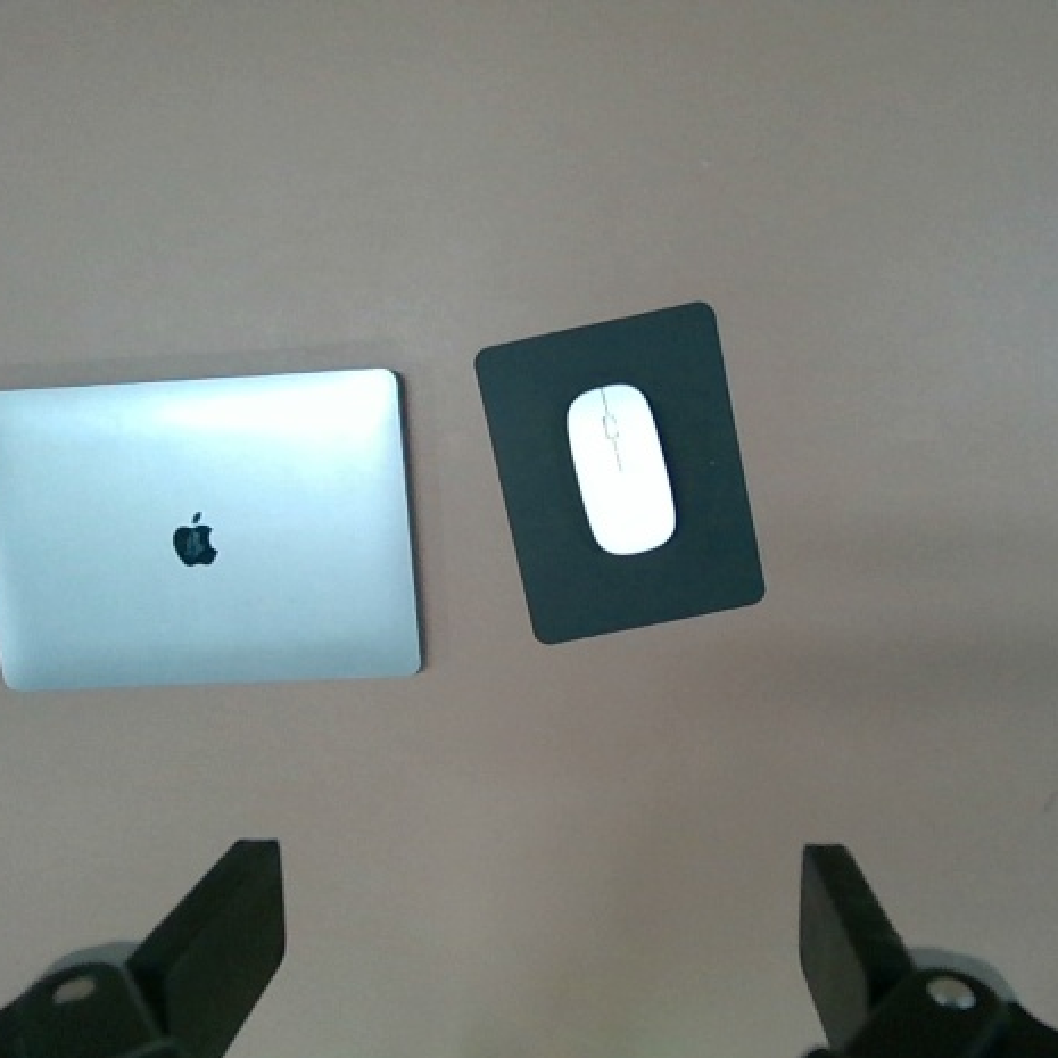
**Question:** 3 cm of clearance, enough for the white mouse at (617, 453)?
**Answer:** No.

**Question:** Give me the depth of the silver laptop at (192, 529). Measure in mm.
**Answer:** 608

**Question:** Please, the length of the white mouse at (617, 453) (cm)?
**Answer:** 11.4

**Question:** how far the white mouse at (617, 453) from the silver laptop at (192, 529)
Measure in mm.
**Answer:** 299

